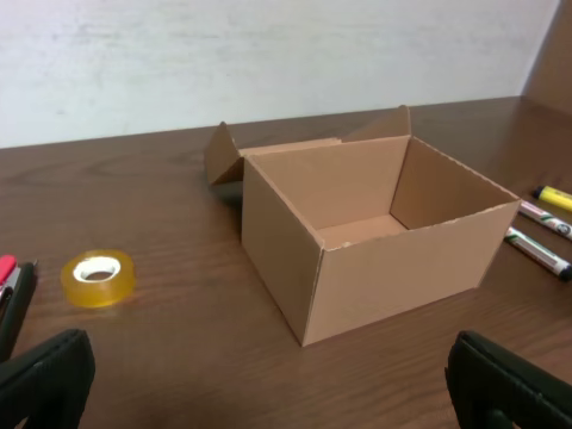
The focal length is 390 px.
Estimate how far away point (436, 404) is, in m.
0.265
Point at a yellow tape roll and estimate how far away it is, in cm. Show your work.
Pixel: (91, 293)
Edge pixels: (61, 281), (133, 275)
Apparent size = √((133 − 61)² + (281 − 275)²) = 72 px
Real size ≈ 5.6 cm
Depth = focal length × real size / apparent size = 390 × 5.6 / 72 = 30.3 cm
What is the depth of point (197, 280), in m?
0.348
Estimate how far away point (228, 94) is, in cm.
63.0
